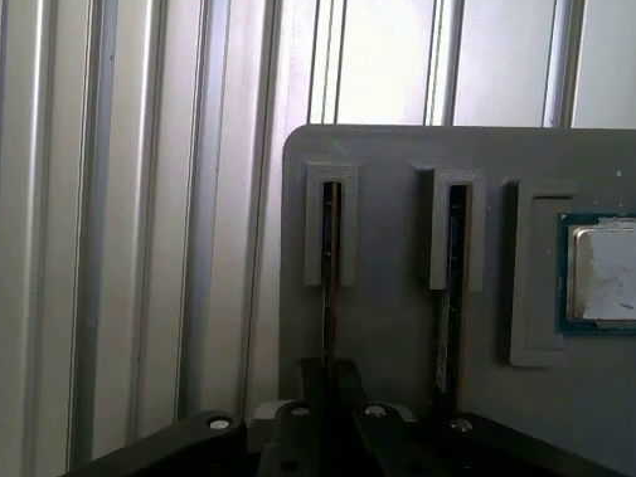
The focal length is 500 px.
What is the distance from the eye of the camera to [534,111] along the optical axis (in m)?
0.17

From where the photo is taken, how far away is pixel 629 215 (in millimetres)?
152

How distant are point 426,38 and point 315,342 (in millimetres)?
107

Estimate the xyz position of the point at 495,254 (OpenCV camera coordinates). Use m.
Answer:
(0.056, 0.005, 0.160)

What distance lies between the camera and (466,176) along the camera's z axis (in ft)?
0.52

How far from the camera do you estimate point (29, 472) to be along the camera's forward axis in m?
0.18

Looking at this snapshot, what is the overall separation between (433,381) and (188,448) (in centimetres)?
9.2

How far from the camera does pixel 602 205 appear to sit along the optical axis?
6.17 inches

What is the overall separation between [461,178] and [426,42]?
0.05 meters

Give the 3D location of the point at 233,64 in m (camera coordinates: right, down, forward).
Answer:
(-0.029, -0.059, 0.166)

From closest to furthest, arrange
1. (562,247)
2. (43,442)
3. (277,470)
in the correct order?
(277,470)
(562,247)
(43,442)

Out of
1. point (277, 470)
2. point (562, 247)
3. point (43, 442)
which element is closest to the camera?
point (277, 470)

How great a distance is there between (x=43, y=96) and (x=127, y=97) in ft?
0.10

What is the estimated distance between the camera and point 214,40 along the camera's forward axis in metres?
0.17

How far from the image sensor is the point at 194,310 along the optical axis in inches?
6.83

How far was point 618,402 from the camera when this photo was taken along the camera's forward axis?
16.7cm

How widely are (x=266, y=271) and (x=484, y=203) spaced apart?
0.07m

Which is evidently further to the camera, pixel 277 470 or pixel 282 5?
pixel 282 5

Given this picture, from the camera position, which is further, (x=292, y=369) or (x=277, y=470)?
(x=292, y=369)

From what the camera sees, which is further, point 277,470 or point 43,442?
point 43,442

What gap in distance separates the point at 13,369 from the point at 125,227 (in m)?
0.07

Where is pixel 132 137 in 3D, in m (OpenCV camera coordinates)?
(-0.064, -0.035, 0.168)

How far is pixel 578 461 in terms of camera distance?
9.3cm
